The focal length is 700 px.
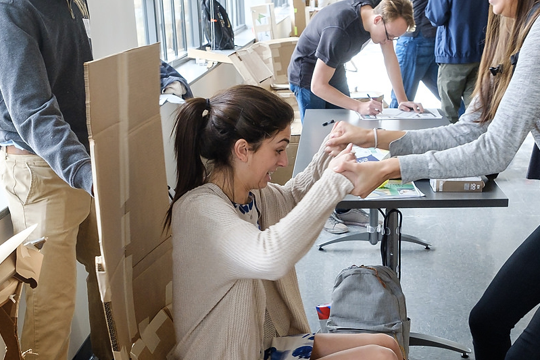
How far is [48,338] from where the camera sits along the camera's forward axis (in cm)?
203

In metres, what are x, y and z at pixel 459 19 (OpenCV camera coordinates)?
(1.14, -0.96, 4.21)

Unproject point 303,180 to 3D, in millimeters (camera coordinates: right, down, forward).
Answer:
(87, 3, 1830)

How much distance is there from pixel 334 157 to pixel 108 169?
2.29 ft

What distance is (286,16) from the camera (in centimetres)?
1013

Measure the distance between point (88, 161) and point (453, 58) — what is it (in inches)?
125

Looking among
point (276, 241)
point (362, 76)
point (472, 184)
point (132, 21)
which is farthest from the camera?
point (362, 76)

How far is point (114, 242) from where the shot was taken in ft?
4.46

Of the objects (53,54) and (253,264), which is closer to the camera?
(253,264)

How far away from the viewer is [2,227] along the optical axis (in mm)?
2184

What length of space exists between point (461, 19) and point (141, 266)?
324 cm

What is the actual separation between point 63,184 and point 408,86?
11.5 ft

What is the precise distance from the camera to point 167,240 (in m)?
1.69

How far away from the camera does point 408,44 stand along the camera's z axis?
4.98 m

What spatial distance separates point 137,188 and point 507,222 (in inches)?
120

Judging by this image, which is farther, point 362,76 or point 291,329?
point 362,76

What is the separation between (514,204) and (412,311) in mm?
1777

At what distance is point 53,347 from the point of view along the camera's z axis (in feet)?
6.69

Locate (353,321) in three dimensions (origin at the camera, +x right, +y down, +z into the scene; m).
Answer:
(0.27, 0.46, 2.28)

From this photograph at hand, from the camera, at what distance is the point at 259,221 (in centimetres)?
171

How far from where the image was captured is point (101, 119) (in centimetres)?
130

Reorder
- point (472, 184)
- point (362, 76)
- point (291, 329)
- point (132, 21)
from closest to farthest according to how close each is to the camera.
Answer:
point (291, 329) < point (472, 184) < point (132, 21) < point (362, 76)
